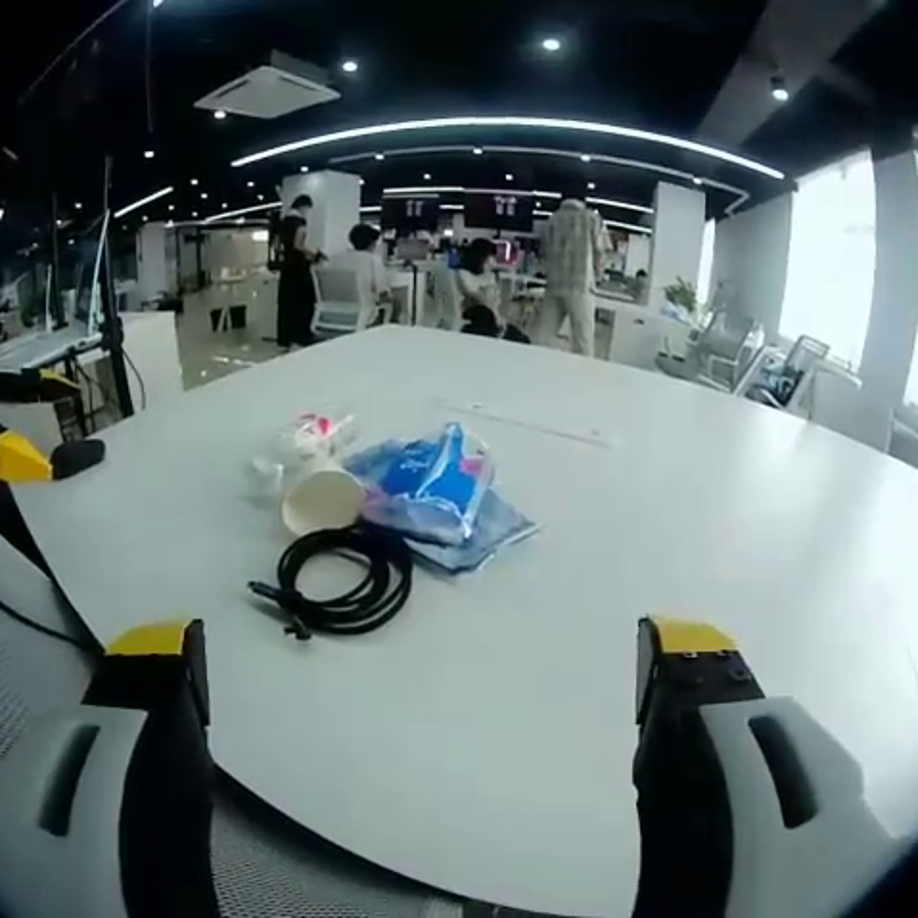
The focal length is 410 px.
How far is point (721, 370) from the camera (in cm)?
201.1
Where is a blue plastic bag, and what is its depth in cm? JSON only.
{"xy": [434, 493], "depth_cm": 34.7}
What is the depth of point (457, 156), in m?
4.641
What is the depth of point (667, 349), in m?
2.635
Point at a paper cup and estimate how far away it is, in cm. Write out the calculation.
Pixel: (321, 503)
Endpoints: (281, 508), (365, 490)
Size in the image = sqrt((365 - 281)^2 + (508 - 490)^2) = 86 px
Actual size ≈ 7.9 cm
Depth = focal length * actual size / size in the image = 410 * 7.9 / 86 = 37.7 cm
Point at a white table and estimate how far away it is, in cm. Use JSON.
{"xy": [721, 497], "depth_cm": 43.5}
